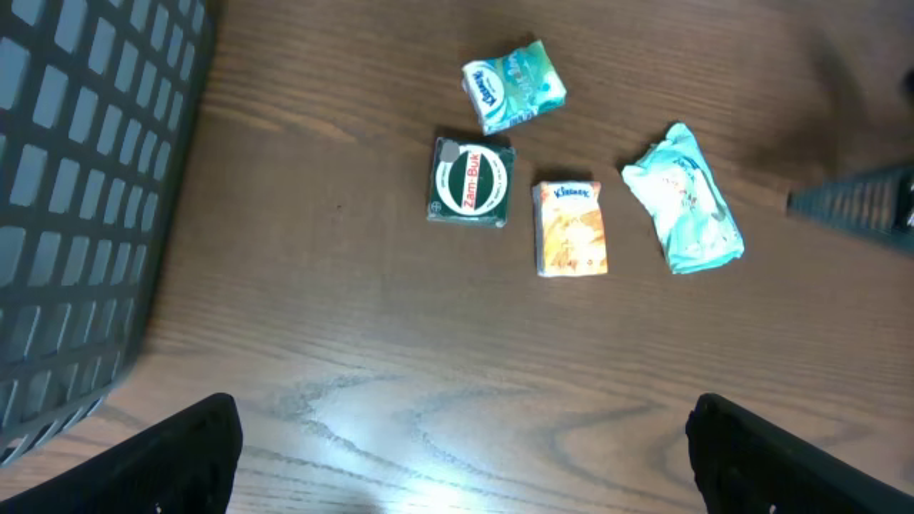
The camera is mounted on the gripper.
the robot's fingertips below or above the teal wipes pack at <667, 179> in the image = below
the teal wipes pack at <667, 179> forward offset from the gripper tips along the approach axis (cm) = 29.2
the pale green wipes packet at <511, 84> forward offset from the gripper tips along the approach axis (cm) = 30.9
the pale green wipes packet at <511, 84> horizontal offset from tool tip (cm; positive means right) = +3.9
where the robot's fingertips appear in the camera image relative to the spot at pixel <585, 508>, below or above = above
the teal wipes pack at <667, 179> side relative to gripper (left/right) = right
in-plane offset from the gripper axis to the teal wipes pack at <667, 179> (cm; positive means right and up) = +16.7, -3.5
